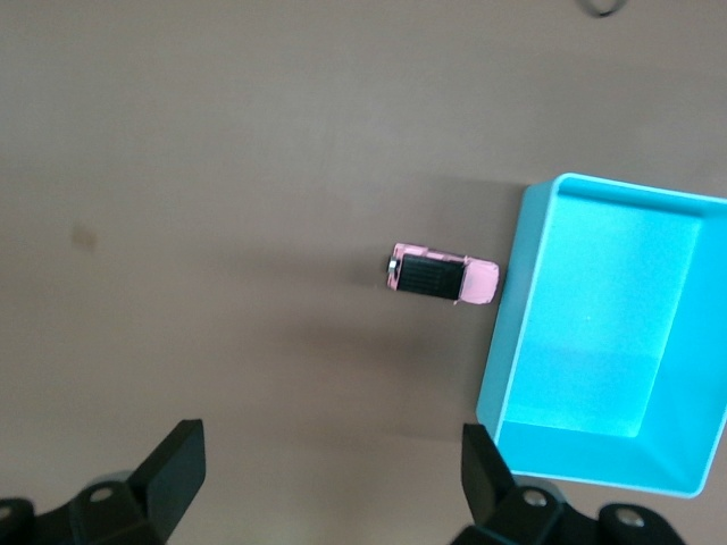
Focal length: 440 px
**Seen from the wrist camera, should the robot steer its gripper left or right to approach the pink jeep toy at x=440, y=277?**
right

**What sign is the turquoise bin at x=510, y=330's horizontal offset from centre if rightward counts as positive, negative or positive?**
positive

